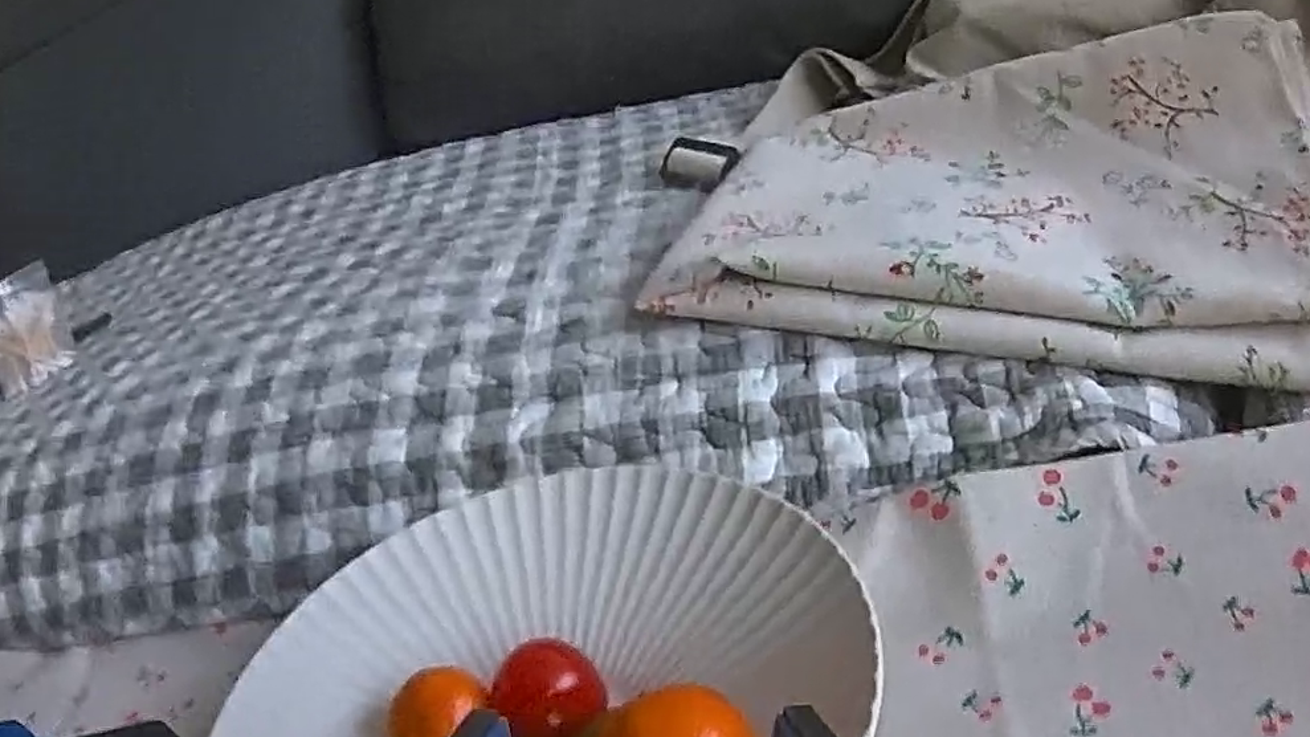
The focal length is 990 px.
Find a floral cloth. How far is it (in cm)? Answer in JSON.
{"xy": [1130, 202], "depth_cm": 39.2}
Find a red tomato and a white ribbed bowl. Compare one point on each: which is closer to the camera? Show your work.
Red tomato: pixel (549, 692), depth ≈ 28.8 cm
White ribbed bowl: pixel (666, 573), depth ≈ 33.0 cm
Compare the depths: 28.8 < 33.0
Closer to the camera: red tomato
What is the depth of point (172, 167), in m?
0.86
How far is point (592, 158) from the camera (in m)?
0.67
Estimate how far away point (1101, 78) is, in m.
0.42
